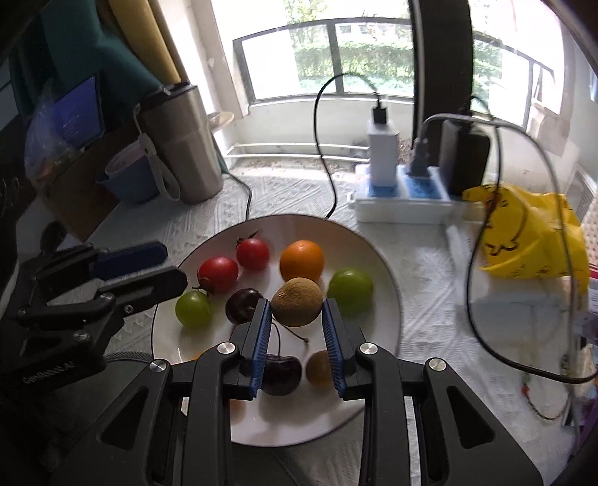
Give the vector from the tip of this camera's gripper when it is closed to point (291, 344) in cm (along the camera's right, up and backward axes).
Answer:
(-0.4, -3.2, -1.7)

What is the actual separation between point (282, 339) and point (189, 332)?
76mm

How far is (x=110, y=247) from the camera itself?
270mm

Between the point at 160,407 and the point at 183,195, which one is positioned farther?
the point at 183,195

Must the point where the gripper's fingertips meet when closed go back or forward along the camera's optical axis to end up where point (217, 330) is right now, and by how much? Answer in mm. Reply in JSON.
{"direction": "forward", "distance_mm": 32}

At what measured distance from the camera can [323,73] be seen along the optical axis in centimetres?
135.8

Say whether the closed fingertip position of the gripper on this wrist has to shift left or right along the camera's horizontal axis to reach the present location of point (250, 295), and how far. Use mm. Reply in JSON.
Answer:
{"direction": "left", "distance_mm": 32}

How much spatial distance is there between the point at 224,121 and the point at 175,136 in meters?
0.761

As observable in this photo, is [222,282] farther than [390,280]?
Yes

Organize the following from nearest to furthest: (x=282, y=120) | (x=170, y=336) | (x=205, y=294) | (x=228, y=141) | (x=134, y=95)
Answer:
1. (x=170, y=336)
2. (x=205, y=294)
3. (x=134, y=95)
4. (x=282, y=120)
5. (x=228, y=141)

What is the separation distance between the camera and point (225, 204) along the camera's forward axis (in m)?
0.283

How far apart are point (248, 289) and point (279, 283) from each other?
0.033 meters

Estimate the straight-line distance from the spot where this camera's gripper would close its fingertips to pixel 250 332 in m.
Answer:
0.044

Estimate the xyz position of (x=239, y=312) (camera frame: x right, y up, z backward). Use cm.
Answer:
(-3.8, -4.6, -14.6)

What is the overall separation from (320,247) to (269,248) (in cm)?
4.5

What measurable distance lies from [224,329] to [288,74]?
188.7cm

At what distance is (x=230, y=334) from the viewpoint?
0.520ft

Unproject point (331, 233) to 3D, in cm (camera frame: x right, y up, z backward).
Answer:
(2.8, 0.9, -18.1)

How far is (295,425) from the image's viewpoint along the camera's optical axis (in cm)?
9.8

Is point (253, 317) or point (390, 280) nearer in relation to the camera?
point (253, 317)

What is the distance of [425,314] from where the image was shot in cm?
14.4

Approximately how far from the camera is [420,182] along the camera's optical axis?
204 millimetres

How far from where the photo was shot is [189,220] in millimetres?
275

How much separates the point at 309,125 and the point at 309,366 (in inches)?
70.25

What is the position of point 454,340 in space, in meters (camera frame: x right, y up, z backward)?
(0.112, -0.068, -0.125)

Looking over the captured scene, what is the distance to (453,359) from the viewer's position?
116mm

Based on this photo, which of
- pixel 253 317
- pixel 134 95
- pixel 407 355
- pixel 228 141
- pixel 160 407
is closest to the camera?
pixel 160 407
